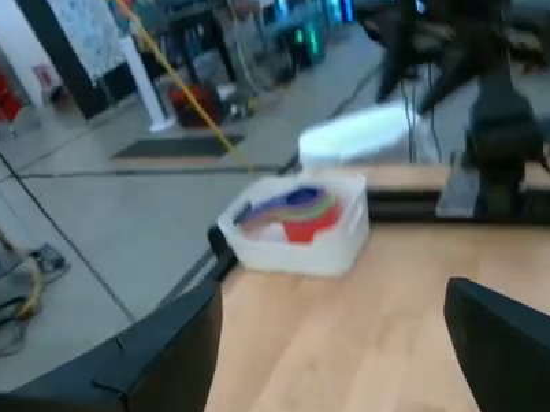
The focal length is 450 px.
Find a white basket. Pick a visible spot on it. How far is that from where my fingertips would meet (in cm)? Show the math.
Where the fingertips would meet: pixel (336, 304), depth ≈ 11.0 cm
White basket: pixel (323, 258), depth ≈ 57.7 cm
Ahead = object depth - fingertip depth = 57.7 - 11.0 = 46.7 cm
Right of the fingertips ≈ 2.7 cm
Down from the fingertips ≈ 2.1 cm
Distance = √(ahead² + right² + down²) = √(46.7² + 2.7² + 2.1²) = 46.8 cm
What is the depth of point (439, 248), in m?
0.588
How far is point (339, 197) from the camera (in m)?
0.635
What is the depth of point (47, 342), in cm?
210.6
